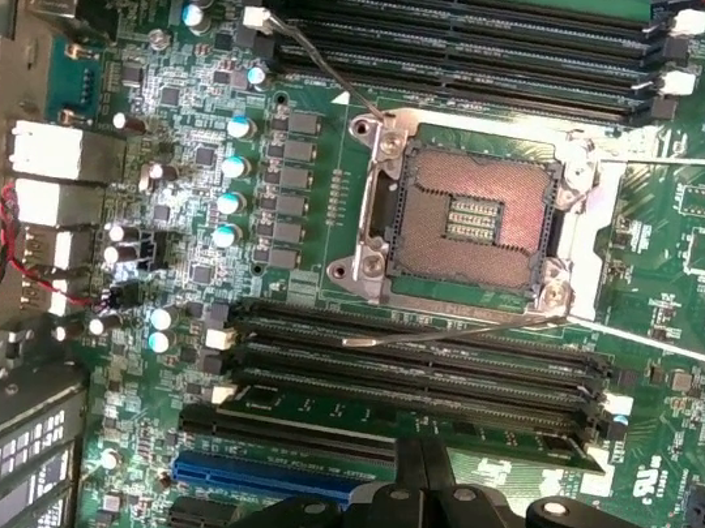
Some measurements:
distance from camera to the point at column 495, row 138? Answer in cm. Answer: about 19 centimeters
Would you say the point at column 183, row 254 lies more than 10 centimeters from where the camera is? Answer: yes
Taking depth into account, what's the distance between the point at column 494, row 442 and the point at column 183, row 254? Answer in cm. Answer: about 14 centimeters
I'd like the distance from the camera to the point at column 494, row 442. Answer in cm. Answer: about 18 centimeters
